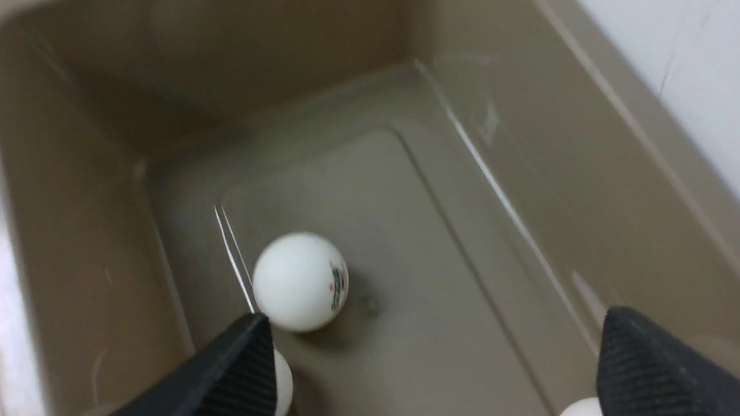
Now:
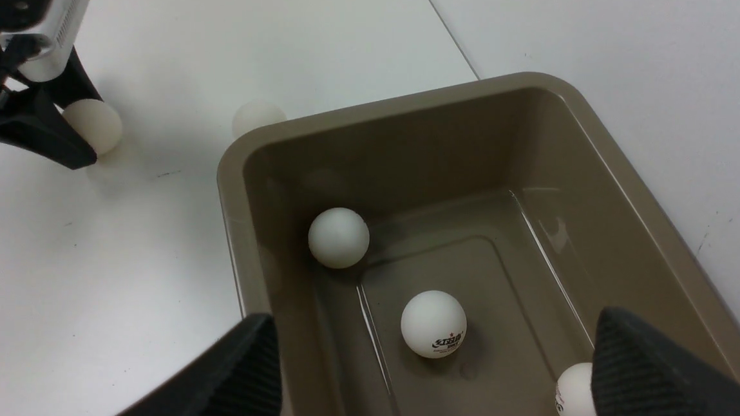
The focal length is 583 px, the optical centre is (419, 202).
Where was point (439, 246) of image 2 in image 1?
[330, 150]
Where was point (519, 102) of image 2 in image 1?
out of view
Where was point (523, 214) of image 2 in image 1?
[437, 92]
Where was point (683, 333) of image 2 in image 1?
[653, 210]
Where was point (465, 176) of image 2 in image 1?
[354, 52]
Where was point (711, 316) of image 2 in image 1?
[691, 177]
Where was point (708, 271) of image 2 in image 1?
[682, 121]
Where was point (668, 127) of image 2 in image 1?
out of view
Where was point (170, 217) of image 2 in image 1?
out of view
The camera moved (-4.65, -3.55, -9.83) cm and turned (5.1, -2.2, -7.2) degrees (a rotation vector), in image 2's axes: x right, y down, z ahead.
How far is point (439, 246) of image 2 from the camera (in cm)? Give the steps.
In image 1: (330, 150)
Lens distortion: small
Without the rotation = (330, 150) rotated by (-5.1, 2.2, 7.2) degrees = (357, 193)
Disparity in x = 357 - 439 = -82 px
Pixels from centre = 357 - 419 = -62 px
Depth = (focal length * move right - pixels from centre * move ahead) / disparity = (583 * (-4.65) - (-62) * (-9.83)) / (-82) = (-2710.95 - 609.46) / (-82) = -3320.41 / (-82) = 40.5 cm
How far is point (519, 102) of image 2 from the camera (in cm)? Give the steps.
In image 1: out of view, so can't triangulate
Estimated depth ≈ 37.1 cm
